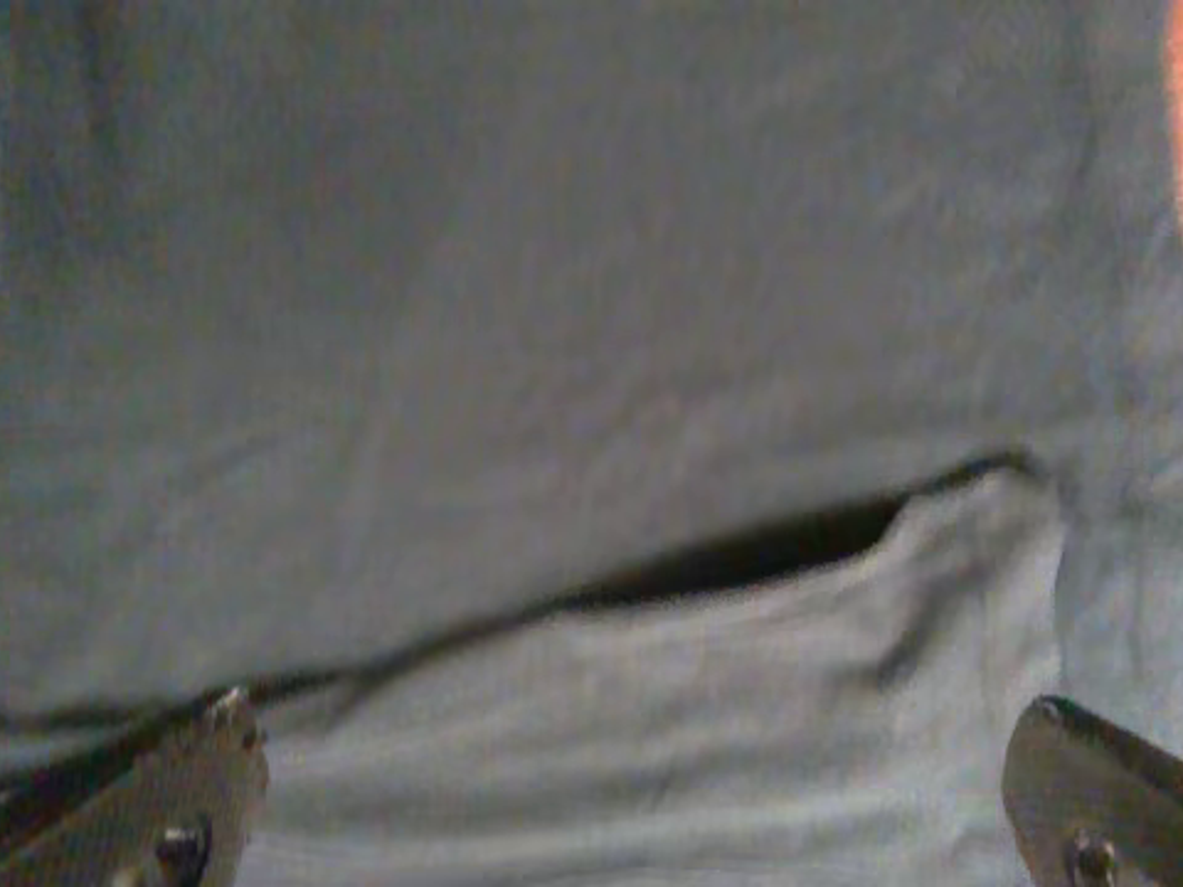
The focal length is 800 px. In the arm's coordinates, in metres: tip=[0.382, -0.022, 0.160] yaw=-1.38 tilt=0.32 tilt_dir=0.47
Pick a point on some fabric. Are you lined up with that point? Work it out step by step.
Fabric: at (402, 306)
Where the gripper would land: (683, 484)
Error right in the picture ≈ -0.094 m
Error up in the picture ≈ 0.057 m
Picture right, in the arm's axes = (cos(yaw), sin(yaw)) = (cos(-1.38), sin(-1.38)) = (0.190, -0.982)
Picture up, in the arm's axes = (-sin(yaw), cos(yaw)) = (0.982, 0.190)
Move = error right * picture right + error up * picture up = -0.094 * (0.190, -0.982) + 0.057 * (0.982, 0.190) = (0.038, 0.103) m
Target = tip + move = (0.382, -0.022) + (0.038, 0.103) = (0.420, 0.081) m
Distance to move = sqrt(0.038^2 + 0.103^2) = 0.110 m
Lined up (within 0.02 m)? 0.110 >= 0.02, so no
